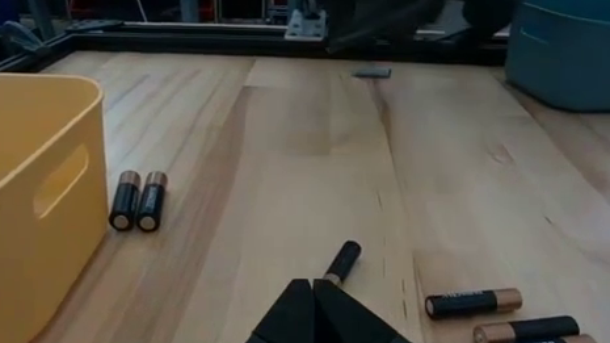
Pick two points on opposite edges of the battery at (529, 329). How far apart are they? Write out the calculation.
Actual span ≈ 4.5 cm
Endpoints: (473, 339), (575, 322)
Span in pixels = √((575 - 473)² + (339 - 322)²) = 103 px
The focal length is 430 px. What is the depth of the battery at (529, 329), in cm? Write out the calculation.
Distance from the camera = focal length × actual span / span in pixels = 430 × 4.5 / 103 = 18.8 cm
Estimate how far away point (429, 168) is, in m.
0.308
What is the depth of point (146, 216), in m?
0.238
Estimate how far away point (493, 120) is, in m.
0.381
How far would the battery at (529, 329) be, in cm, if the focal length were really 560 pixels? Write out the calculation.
Distance from the camera = focal length × actual span / span in pixels = 560 × 4.5 / 103 = 24.5 cm
